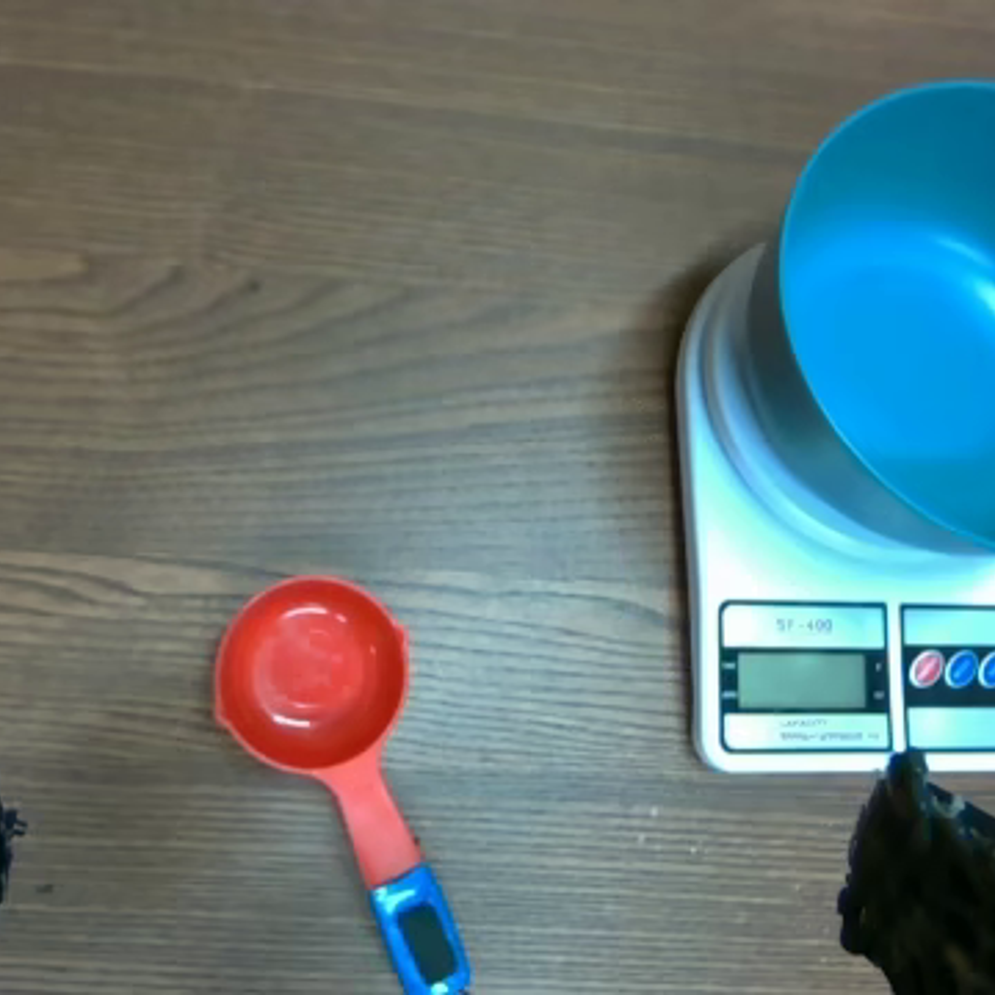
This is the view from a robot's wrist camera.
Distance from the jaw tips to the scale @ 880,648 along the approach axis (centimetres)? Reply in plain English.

The approach-axis offset between the TCP and the scale @ 880,648 is 20.9 centimetres.

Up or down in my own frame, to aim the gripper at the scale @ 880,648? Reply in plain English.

In the gripper frame, pointing straight at the scale @ 880,648 requires the gripper to move down.

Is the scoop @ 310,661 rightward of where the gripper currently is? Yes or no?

No.

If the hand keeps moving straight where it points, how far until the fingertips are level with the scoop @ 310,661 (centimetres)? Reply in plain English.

The forward distance from the fingertips along the gripper's axis to the scoop @ 310,661 is 18.5 centimetres.

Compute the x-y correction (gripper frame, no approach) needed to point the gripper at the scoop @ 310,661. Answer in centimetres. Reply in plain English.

The sideways and vertical offset from the gripper's axis to the scoop @ 310,661 is 4.7 centimetres left and 11.6 centimetres down.

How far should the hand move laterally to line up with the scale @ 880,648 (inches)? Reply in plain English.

The horizontal offset in the image from the tool tip to the scale @ 880,648 is 6.5 inches right.

